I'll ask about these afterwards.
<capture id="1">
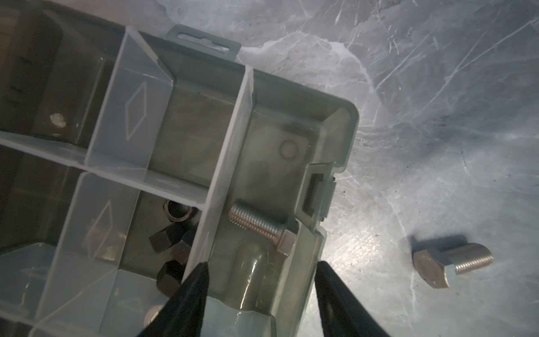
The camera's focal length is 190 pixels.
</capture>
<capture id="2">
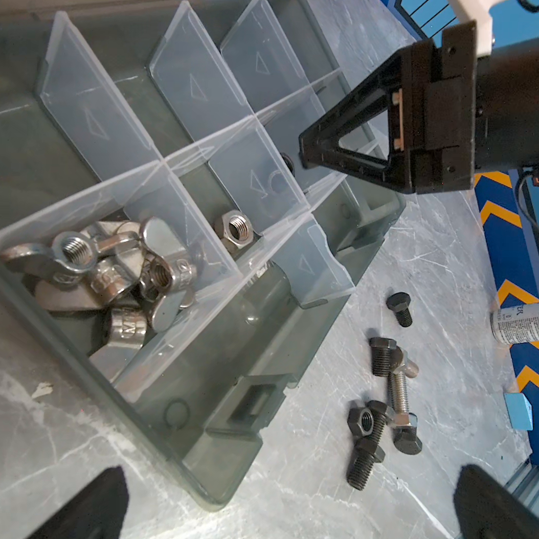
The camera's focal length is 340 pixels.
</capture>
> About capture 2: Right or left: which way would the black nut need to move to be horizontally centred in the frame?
left
